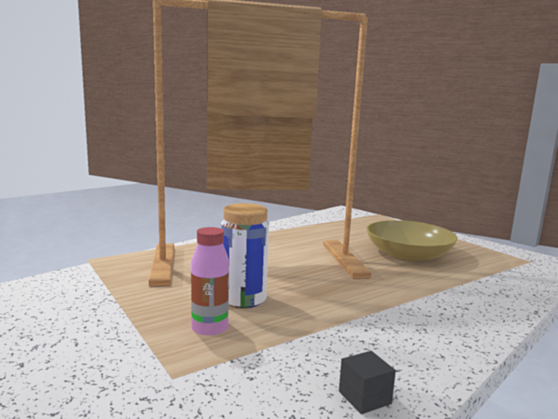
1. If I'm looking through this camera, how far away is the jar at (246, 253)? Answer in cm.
55.6 centimetres
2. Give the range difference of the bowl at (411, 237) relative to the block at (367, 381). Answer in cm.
47.9 centimetres
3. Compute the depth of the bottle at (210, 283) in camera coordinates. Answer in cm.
49.7 centimetres
